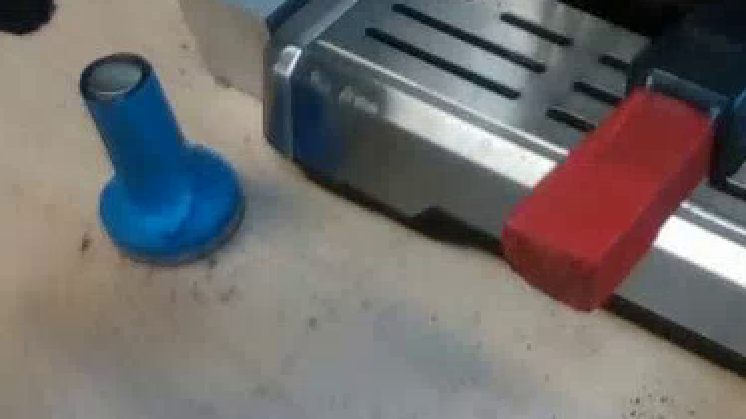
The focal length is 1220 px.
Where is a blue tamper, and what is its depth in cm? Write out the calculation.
Location: (169, 199)
Endpoints: (80, 87), (209, 251)
Size in the image = sqrt((209 - 80)^2 + (251 - 87)^2) = 209 px
Real size: about 7.3 cm
Depth = focal length * real size / size in the image = 1220 * 7.3 / 209 = 42.6 cm
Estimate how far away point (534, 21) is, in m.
0.44
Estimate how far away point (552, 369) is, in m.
0.41
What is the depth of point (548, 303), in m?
0.43
